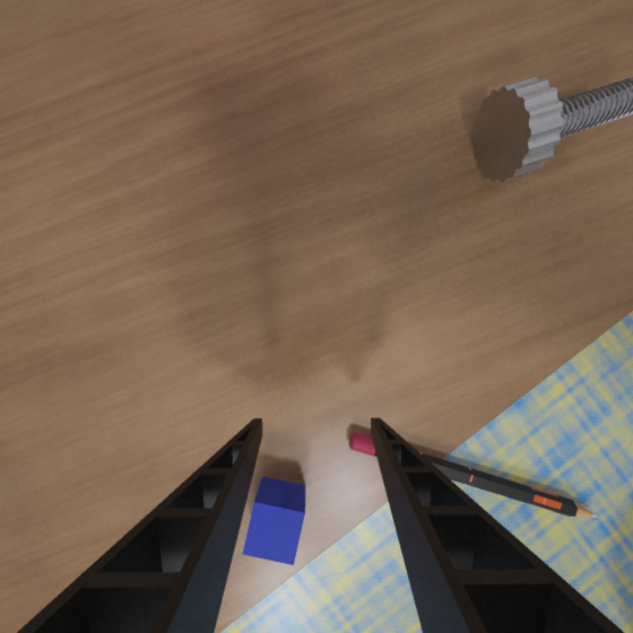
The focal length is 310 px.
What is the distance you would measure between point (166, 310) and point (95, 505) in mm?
100

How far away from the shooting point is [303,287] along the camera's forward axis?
15.4 cm

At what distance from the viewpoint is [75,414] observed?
5.90 inches

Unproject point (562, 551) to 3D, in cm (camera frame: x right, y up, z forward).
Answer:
(12.2, -11.6, 15.2)

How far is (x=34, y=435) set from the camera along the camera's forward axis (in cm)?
14.9

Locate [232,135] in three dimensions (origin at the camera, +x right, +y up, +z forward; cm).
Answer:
(-4.3, 9.2, 15.6)

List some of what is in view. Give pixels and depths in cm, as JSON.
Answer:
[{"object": "cube", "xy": [276, 521], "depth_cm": 12.9}, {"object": "bolt", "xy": [536, 122], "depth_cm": 12.1}, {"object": "pencil", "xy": [488, 482], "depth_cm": 14.5}]

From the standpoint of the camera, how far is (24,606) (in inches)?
5.77

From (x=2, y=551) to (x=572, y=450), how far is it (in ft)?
0.92

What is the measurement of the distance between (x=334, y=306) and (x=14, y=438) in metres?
0.17

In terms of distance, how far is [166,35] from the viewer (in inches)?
6.16

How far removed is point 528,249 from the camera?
157 mm

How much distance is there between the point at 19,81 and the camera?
0.506ft

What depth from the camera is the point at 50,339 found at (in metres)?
0.15

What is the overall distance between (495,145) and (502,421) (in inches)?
5.19
